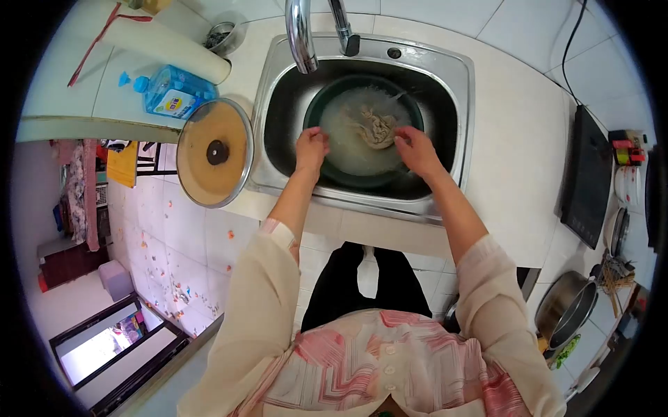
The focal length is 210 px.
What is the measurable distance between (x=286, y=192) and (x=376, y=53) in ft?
1.196

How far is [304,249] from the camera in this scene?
1.127m

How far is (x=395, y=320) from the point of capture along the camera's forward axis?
0.263 meters

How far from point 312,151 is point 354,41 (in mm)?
224

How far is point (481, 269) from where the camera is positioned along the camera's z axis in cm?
24.7

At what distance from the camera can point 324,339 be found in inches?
8.89

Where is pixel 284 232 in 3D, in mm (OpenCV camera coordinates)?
(-79, 50, 310)

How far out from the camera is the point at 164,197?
154.0 cm

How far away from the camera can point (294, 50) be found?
0.166 meters

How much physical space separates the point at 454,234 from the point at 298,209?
0.851ft

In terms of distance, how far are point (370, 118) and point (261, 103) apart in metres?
0.278

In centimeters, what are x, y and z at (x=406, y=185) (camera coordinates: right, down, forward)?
(18.3, -3.7, 54.4)

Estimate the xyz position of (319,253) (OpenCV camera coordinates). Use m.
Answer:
(-0.097, 0.300, 1.157)

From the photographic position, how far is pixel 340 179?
0.524 metres

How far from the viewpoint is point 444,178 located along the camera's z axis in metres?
0.326

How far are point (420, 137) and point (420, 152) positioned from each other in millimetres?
42

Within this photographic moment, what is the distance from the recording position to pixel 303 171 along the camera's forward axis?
0.371 metres
